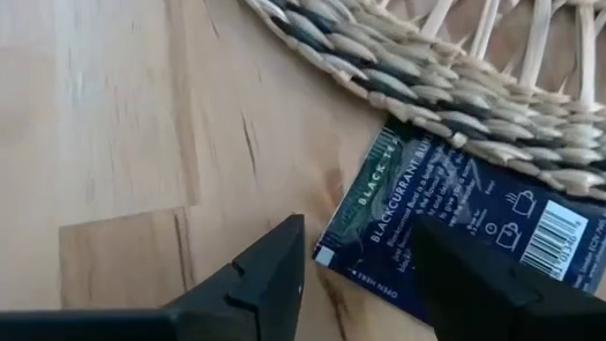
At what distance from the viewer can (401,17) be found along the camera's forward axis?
11.5 cm

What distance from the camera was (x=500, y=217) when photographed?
10.1 centimetres

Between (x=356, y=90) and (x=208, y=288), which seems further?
(x=356, y=90)

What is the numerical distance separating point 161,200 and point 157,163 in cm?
1.0

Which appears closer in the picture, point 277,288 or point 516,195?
point 277,288

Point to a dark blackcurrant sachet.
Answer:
[473,234]

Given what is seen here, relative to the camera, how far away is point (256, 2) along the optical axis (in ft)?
0.371

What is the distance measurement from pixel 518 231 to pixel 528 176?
1.6 cm

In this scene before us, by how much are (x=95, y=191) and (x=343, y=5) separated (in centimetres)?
8.7

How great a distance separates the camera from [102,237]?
0.351ft

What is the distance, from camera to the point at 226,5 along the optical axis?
0.387 ft

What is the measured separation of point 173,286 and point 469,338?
7.4 cm

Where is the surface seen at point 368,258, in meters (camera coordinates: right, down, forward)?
(0.018, 0.024, 0.102)

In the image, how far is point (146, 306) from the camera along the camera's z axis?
0.104 meters

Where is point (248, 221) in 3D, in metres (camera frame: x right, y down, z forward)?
(-0.015, 0.014, 0.106)

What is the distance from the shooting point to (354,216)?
0.104 metres

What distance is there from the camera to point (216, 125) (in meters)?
0.111
